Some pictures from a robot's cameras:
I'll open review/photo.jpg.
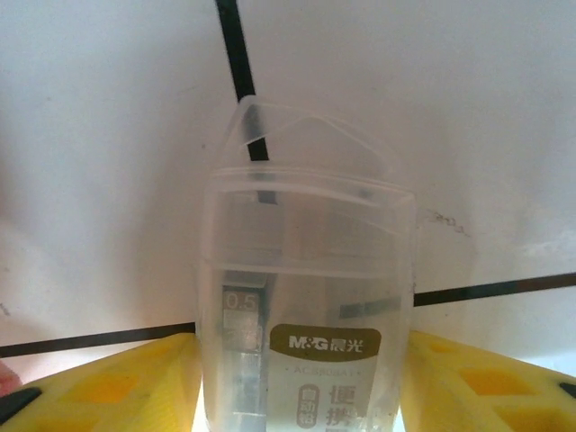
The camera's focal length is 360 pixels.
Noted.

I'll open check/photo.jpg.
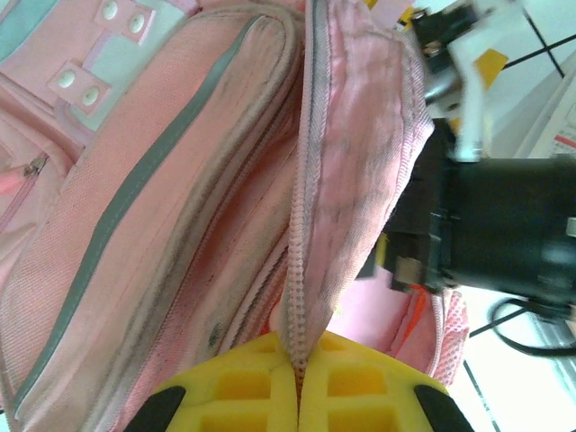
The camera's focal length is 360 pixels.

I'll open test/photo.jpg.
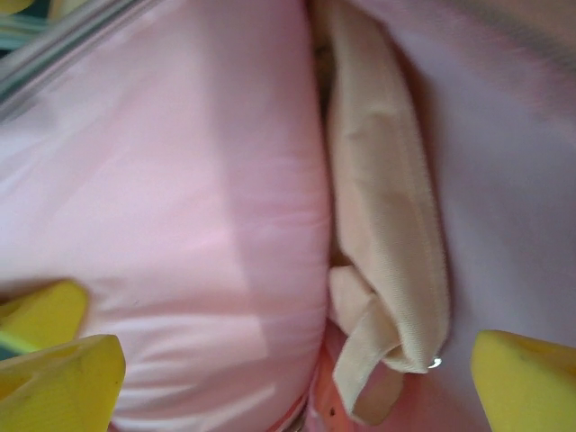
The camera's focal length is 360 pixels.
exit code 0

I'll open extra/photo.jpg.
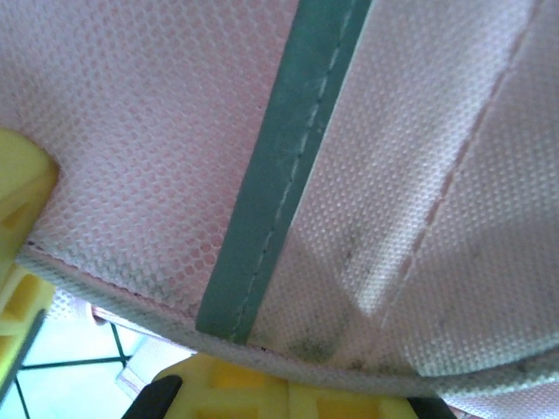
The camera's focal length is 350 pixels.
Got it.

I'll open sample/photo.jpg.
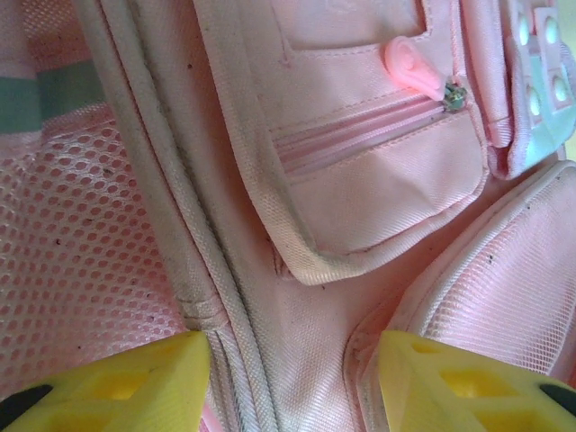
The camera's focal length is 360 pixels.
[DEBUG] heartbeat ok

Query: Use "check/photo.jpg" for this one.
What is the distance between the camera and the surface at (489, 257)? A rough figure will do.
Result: 0.13 metres.
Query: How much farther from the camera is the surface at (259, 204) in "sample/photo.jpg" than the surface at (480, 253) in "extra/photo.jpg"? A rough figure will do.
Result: 0.02 metres.
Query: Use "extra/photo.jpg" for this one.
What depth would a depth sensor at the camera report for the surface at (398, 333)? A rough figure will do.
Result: 0.07 metres.
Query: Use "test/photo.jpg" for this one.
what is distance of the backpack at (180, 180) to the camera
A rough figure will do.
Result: 0.17 metres.
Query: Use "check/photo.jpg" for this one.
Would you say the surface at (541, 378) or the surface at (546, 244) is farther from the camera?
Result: The surface at (541, 378).
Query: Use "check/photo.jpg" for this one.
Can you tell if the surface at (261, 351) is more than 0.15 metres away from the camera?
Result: No.
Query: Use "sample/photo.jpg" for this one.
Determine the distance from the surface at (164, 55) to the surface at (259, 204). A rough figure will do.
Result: 0.04 metres.
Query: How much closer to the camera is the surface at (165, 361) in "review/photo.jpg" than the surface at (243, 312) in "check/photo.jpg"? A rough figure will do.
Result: 0.03 metres.
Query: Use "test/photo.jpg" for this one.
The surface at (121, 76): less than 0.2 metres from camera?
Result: Yes.
